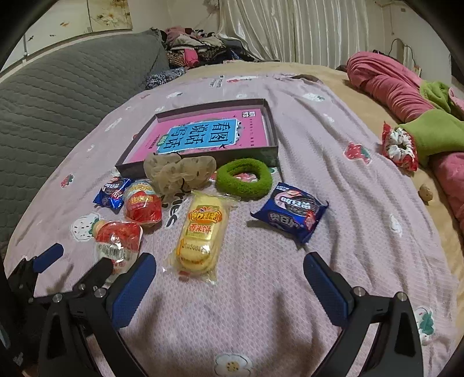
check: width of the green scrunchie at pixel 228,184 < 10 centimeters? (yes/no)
Yes
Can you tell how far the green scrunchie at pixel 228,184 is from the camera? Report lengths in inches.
8.7
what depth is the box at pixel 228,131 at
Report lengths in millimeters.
351
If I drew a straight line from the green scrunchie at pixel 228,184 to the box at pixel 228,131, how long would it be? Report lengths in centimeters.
18.0
